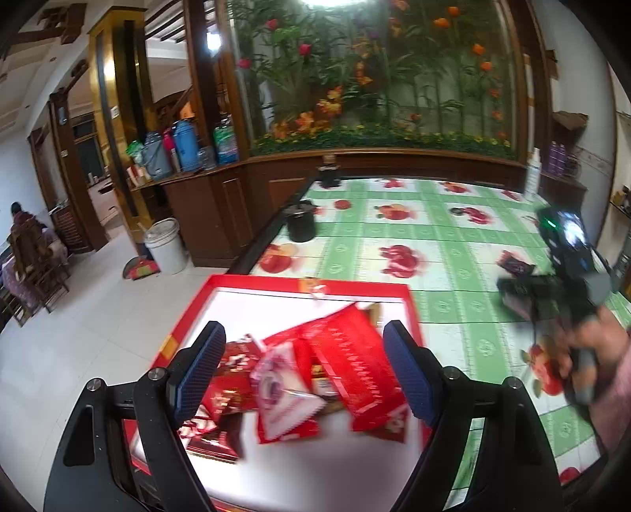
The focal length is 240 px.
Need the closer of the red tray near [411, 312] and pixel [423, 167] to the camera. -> the red tray near [411, 312]
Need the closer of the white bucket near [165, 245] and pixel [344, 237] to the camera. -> pixel [344, 237]
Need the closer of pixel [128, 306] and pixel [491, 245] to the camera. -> pixel [491, 245]
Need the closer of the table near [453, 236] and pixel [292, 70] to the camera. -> the table near [453, 236]
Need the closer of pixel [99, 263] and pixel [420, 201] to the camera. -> pixel [420, 201]
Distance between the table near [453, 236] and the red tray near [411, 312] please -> 24.5 centimetres
